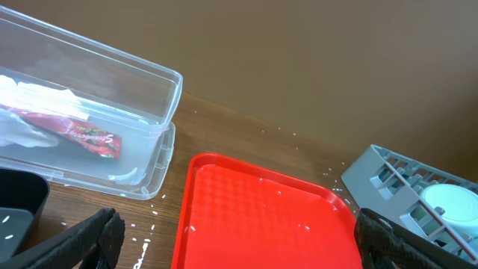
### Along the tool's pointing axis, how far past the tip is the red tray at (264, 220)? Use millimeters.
It's 187 millimeters.

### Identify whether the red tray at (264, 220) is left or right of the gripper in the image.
The red tray at (264, 220)? right.

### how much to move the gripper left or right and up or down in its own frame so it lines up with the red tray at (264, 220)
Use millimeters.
Move 37 millimeters to the right and 191 millimeters down.

